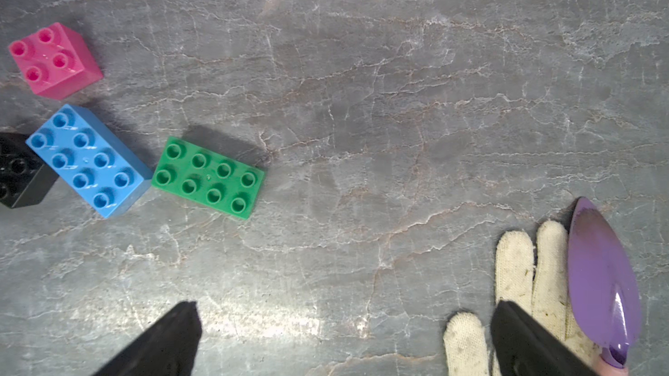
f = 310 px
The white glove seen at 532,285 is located twenty-one centimetres from the end effector's fingertips.
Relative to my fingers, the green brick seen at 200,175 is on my left.
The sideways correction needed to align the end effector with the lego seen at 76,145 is sixteen centimetres to the left.
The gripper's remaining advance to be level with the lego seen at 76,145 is ten centimetres.
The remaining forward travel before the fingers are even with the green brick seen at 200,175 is ten centimetres.
